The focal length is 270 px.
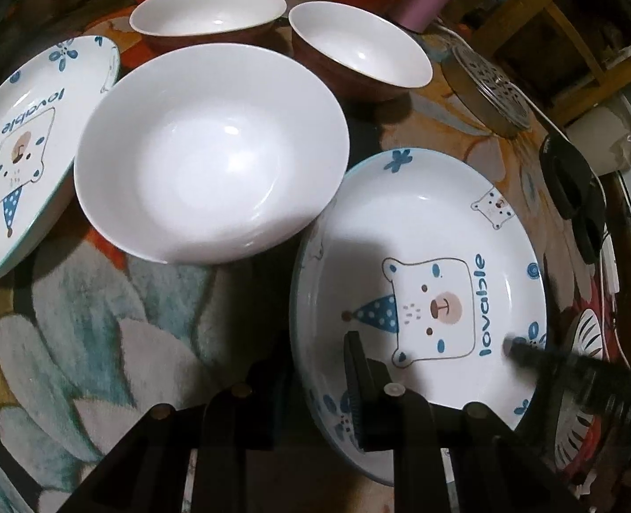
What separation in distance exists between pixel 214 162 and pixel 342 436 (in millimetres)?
141

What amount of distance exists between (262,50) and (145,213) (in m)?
0.096

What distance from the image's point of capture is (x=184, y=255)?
0.259 feet

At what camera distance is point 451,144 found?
0.209 meters

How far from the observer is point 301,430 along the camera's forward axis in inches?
4.68

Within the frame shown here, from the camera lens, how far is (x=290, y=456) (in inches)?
4.45

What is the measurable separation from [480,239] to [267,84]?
0.547ft

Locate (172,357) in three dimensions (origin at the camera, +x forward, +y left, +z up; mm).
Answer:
(110, 68, -47)

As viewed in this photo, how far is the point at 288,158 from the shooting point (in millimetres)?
121

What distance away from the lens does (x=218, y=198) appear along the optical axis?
0.402 feet

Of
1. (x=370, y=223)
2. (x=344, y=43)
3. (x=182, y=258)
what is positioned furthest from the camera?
(x=344, y=43)

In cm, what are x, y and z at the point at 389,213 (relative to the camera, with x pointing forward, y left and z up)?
(15.2, -4.2, 2.5)

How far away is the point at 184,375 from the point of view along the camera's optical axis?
11.0cm

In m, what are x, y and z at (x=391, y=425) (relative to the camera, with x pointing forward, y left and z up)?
(0.065, -0.021, -0.048)

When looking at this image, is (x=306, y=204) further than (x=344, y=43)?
No

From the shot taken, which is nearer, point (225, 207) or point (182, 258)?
point (182, 258)

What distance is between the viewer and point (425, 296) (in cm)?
15.3

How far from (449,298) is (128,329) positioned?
7.25 inches

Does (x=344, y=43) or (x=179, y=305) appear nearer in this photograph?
(x=179, y=305)

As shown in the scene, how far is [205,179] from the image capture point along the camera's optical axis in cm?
12.2

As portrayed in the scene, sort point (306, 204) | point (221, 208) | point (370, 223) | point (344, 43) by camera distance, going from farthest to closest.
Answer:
point (344, 43) > point (370, 223) > point (221, 208) > point (306, 204)

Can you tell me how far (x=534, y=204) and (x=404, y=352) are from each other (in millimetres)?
261
